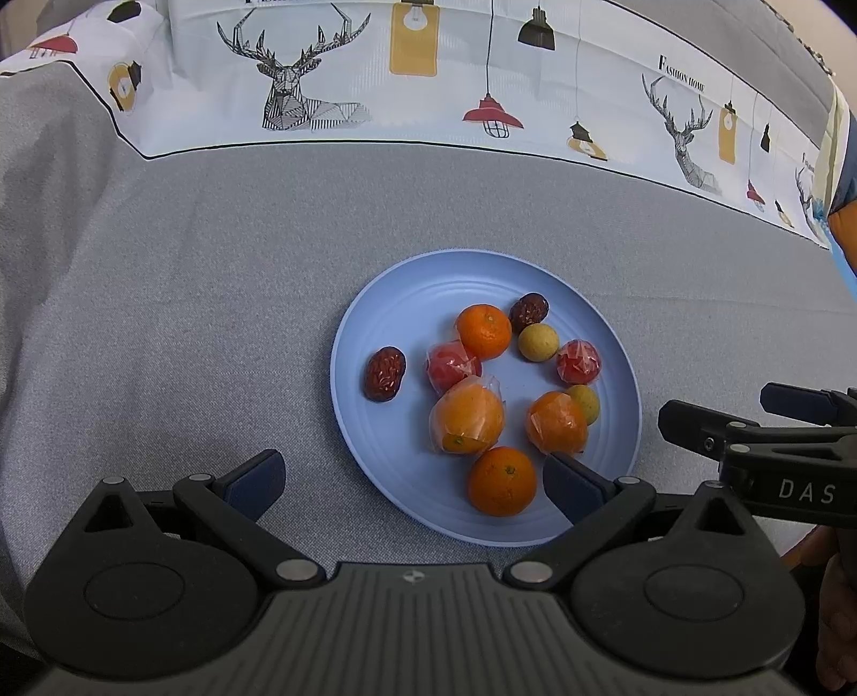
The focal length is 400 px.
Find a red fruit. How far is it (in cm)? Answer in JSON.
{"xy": [578, 361], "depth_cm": 24.4}
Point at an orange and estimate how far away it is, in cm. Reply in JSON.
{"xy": [501, 482], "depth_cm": 19.4}
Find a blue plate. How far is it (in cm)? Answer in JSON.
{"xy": [408, 308], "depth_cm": 26.4}
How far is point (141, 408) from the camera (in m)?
0.202
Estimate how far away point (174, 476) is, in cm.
18.8
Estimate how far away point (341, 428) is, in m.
0.198
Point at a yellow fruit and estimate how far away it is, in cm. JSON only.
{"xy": [536, 341], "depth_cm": 25.2}
